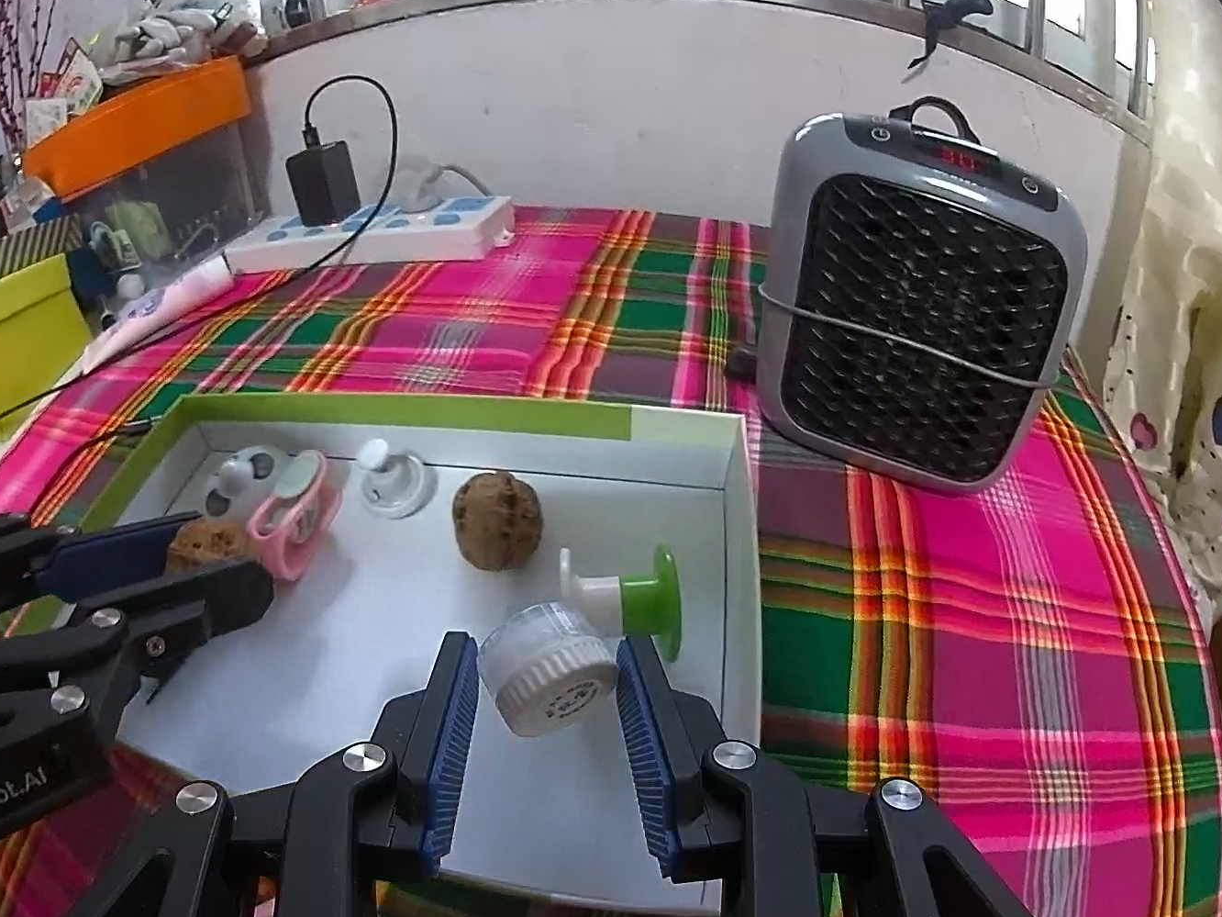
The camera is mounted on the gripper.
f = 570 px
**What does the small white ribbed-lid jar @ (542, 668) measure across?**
24 millimeters

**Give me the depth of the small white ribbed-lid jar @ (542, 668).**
104 millimeters

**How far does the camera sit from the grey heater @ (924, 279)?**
137 millimeters

